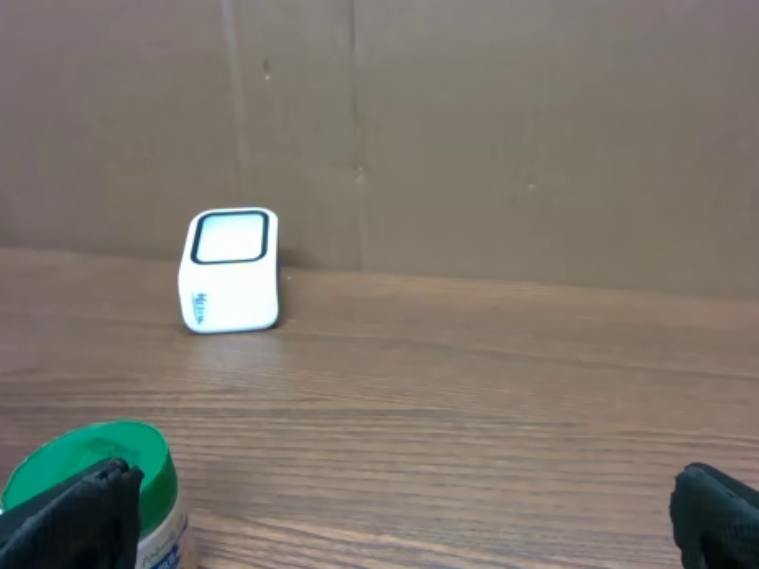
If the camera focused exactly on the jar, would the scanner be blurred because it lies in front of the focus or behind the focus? behind the focus
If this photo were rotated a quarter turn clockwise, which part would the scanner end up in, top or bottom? top
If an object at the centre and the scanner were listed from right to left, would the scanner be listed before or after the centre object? after
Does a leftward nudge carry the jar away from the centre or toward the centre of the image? away from the centre
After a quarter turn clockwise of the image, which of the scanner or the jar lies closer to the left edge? the jar
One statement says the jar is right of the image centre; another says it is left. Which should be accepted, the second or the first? the second
